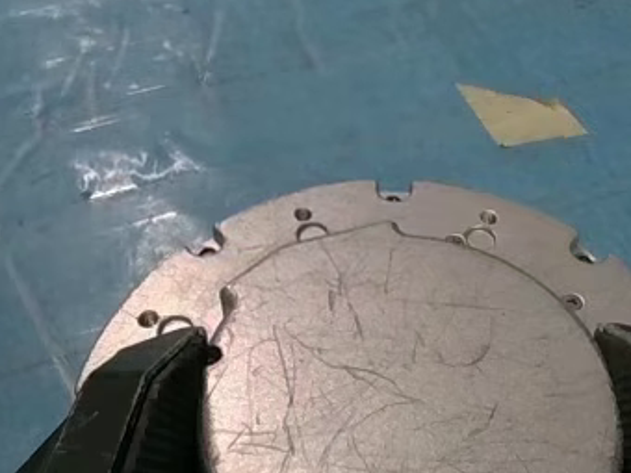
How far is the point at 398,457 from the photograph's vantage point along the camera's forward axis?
8.6 cm

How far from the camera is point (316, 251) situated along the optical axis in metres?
0.11

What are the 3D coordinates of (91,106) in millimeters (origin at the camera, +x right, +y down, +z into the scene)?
(-63, -37, 210)

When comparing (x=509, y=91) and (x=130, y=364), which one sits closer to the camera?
(x=130, y=364)

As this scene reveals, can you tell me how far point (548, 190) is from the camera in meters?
0.18

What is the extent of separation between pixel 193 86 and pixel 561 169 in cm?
10.5

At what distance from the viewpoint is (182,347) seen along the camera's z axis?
0.308 ft

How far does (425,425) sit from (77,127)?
15.0cm

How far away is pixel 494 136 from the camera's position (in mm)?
196

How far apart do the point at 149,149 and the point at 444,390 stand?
12.9cm

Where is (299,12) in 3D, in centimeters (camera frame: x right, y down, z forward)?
(-0.5, -7.1, 23.7)

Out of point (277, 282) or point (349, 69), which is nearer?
point (277, 282)

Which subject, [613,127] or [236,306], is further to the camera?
[613,127]

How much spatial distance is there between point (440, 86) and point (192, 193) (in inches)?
3.05

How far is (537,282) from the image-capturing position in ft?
0.34

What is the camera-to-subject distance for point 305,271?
107 millimetres

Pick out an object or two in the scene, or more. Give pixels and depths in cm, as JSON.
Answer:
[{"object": "lid", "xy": [411, 431], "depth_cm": 8.8}]

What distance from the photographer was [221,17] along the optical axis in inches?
9.31
